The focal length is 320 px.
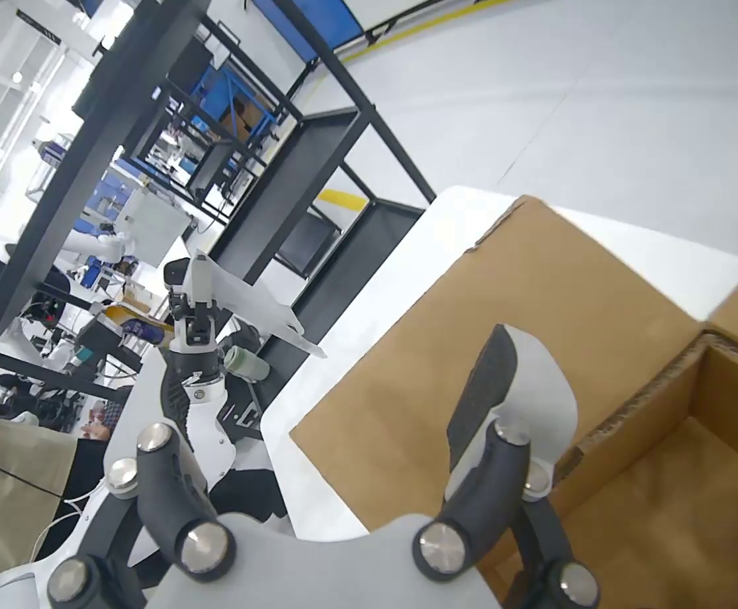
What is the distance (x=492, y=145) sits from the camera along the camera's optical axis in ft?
4.92

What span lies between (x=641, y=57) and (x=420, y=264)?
1.44 meters

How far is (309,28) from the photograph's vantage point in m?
0.55

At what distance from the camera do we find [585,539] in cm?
27.5

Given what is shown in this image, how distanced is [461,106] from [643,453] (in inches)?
75.97

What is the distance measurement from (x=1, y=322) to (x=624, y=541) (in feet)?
2.84

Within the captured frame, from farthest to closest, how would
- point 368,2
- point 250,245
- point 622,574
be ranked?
point 368,2 → point 250,245 → point 622,574

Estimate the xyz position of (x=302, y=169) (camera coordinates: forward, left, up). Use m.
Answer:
(0.744, 0.159, 0.298)

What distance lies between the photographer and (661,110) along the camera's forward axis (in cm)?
108.7

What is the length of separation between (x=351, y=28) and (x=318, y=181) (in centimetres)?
341.6

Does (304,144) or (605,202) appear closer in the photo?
(304,144)

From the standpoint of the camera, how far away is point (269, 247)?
64.9 cm

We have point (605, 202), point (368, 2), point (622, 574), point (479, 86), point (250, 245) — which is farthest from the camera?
point (368, 2)

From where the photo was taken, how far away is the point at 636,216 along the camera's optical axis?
3.233 ft

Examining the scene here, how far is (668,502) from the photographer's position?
0.831ft

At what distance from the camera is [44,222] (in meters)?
0.44

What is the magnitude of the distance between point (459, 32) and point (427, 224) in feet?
7.87

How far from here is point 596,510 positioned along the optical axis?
280 millimetres

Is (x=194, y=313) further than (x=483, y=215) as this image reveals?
No

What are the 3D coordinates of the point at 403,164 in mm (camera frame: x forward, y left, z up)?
(740, -71, 300)

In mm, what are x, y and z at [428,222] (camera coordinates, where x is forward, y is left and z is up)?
(599, -102, 135)

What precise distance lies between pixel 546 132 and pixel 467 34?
1.31 meters

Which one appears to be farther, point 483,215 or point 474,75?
point 474,75
